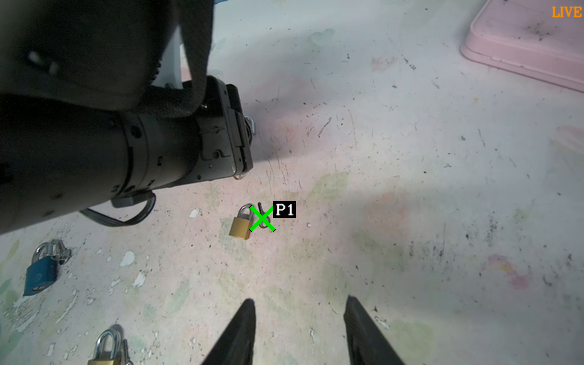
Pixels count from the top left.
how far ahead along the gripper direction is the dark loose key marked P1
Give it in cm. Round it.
13 centimeters.
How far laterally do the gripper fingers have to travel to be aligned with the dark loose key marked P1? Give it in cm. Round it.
4 centimeters left.
